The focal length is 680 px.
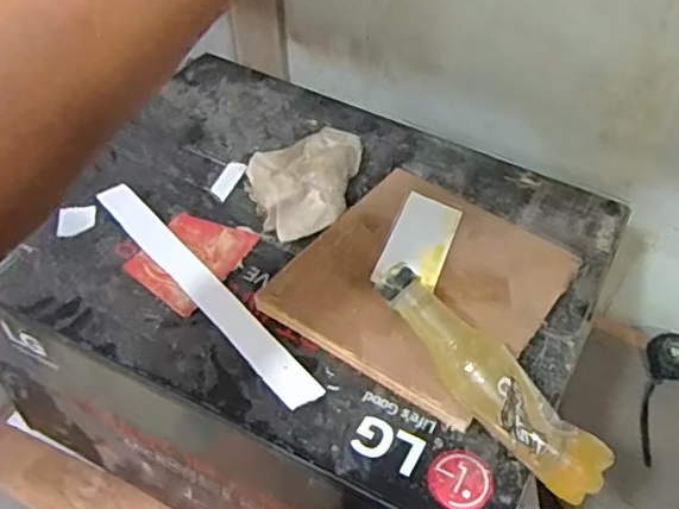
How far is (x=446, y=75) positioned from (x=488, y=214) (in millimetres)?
286

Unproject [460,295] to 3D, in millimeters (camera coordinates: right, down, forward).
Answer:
(107, 37, 590)

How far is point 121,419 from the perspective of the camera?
0.643 meters

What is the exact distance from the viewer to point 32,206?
0.283m

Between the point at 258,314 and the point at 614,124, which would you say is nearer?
the point at 258,314

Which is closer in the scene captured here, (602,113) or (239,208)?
(239,208)

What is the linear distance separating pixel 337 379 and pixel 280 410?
5.3 centimetres

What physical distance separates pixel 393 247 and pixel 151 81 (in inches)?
14.45

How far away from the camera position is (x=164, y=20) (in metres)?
0.262

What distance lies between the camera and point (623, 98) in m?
0.768

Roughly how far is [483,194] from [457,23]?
9.63 inches

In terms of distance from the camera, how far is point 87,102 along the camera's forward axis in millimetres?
267

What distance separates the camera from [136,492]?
32.17 inches

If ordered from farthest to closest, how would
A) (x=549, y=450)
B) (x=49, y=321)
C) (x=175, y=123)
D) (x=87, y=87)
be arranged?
(x=175, y=123) > (x=49, y=321) > (x=549, y=450) > (x=87, y=87)

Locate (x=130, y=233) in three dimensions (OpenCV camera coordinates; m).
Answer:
(-0.196, -0.018, 0.654)

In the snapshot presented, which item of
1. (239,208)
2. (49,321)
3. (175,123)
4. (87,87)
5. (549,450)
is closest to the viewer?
(87,87)

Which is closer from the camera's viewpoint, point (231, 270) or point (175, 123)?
point (231, 270)

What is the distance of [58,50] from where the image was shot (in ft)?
0.827

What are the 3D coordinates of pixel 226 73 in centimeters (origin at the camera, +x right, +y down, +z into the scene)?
(-13.6, -21.9, 84.9)

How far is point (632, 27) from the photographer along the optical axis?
71.5 centimetres

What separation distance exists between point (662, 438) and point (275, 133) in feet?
1.973

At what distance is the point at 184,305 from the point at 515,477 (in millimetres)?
311

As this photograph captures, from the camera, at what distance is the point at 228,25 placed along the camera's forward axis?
920mm
